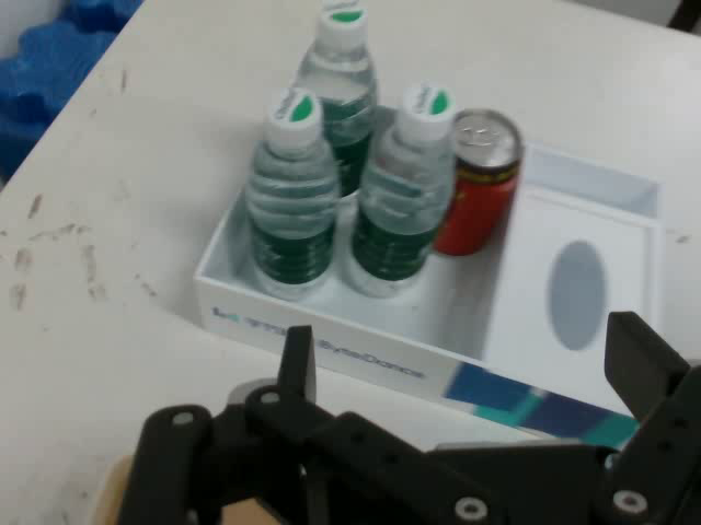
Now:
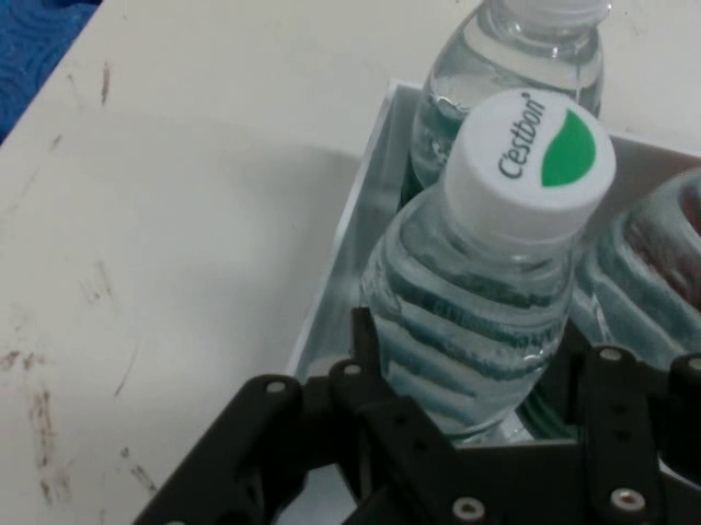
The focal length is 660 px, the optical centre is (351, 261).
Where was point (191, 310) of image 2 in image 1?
[175, 208]
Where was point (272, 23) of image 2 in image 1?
[230, 50]
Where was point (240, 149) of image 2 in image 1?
[207, 123]
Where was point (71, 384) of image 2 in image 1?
[105, 242]
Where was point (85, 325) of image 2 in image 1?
[113, 213]
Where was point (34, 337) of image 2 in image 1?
[83, 218]
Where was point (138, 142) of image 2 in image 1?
[144, 116]
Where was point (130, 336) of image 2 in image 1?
[139, 220]
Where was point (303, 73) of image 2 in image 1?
[248, 81]
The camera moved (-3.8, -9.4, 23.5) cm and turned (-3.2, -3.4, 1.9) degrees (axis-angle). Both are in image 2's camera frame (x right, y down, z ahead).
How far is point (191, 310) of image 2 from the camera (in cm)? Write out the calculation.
Same point in image 1: (175, 208)
Lens distortion: small
Corrected for the turn = (175, 208) rotated by (3.2, 3.4, -1.9) degrees = (213, 177)
Shift in y = 177 − 310 = -133 px
Pixels from centre = 177 − 261 = -84 px
Depth = (focal length × move down − pixels from centre × move ahead) / shift = (660 × (-9.4) − (-84) × 23.5) / (-133) = (-6204 − (-1974)) / (-133) = -4230 / (-133) = 31.8 cm
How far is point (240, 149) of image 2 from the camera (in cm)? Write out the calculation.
Same point in image 1: (207, 123)
Lens distortion: small
Corrected for the turn = (207, 123) rotated by (3.2, 3.4, -1.9) degrees = (241, 90)
Shift in y = 90 − 149 = -59 px
Pixels from centre = 90 − 261 = -171 px
Depth = (focal length × move down − pixels from centre × move ahead) / shift = (660 × (-9.4) − (-171) × 23.5) / (-59) = (-6204 − (-4018.5)) / (-59) = -2185.5 / (-59) = 37.0 cm
